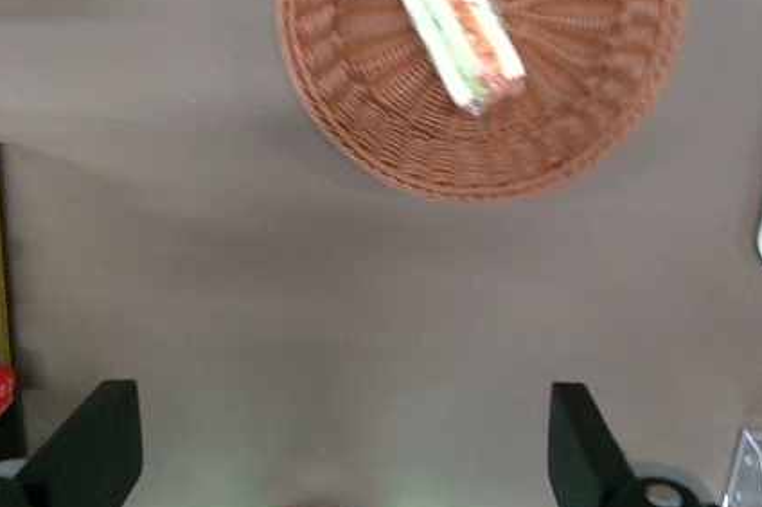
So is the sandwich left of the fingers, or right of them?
right

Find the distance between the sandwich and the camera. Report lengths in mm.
465

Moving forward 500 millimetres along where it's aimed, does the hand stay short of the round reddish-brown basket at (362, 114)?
no

